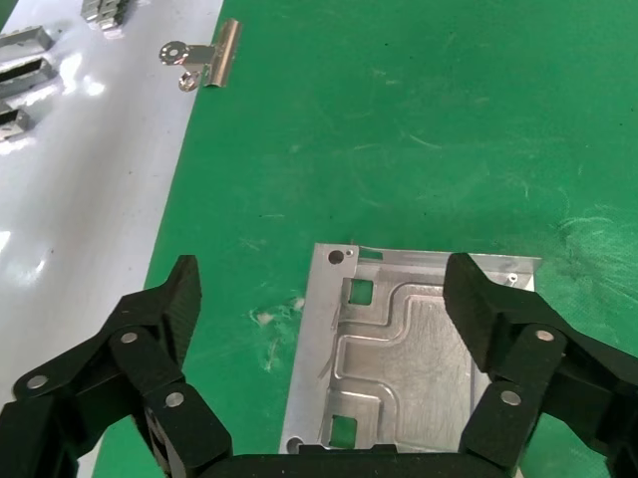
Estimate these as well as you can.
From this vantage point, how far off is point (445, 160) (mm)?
Somewhere near 275mm.
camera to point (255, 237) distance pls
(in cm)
Roughly 27.6cm from the viewpoint.
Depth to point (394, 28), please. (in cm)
Point (394, 28) sits about 33.4cm away.
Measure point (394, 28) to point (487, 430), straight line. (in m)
Roughly 0.320m.
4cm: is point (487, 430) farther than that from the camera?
Yes
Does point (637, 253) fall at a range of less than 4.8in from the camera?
No
